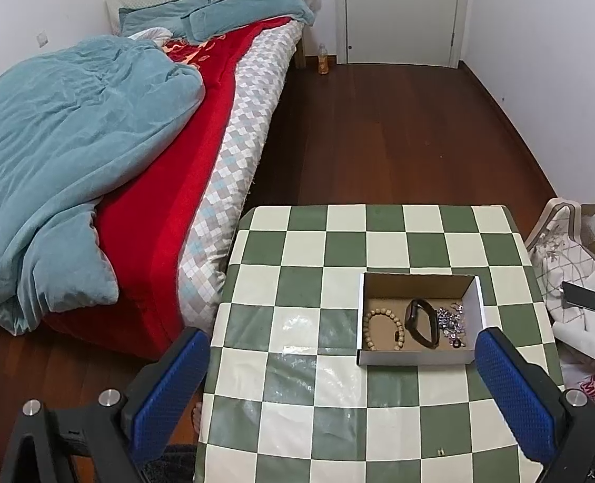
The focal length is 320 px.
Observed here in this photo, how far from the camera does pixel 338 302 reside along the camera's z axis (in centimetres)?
51.6

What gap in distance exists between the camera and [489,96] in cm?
158.7

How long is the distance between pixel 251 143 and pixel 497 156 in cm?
123.6

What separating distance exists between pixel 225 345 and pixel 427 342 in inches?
12.41

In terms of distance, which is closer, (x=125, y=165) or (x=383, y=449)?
(x=383, y=449)

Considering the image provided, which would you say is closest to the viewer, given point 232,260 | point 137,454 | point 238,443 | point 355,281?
point 137,454

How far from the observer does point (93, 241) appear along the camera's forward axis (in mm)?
523

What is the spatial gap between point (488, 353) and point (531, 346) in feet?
1.513

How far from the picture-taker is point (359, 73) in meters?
2.003

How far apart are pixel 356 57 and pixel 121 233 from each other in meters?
2.148

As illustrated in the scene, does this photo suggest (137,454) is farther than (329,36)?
No

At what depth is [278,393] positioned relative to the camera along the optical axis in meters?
0.436

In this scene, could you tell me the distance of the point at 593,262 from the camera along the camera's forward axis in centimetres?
70.7

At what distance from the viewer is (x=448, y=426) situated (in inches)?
14.34

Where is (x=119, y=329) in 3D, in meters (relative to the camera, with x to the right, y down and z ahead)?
(-0.415, 0.199, 0.646)

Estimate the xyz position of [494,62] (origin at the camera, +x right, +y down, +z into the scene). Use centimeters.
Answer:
(114.3, -108.8, 145.2)

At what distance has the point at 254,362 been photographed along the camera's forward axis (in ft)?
1.544

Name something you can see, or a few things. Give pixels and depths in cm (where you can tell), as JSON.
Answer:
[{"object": "bead bracelet", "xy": [382, 328]}, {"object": "checkered desk", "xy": [286, 403], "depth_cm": 42.5}, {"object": "cardboard box", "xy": [419, 357], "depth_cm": 39.3}, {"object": "black band", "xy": [422, 322]}]
